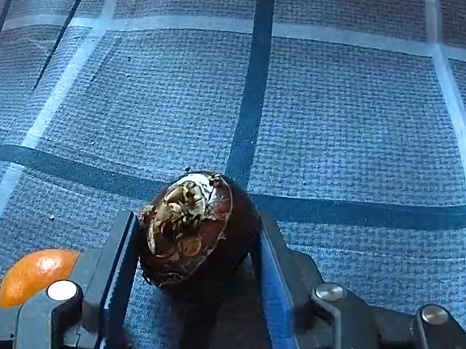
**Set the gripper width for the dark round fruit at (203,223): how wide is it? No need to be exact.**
~3 cm.

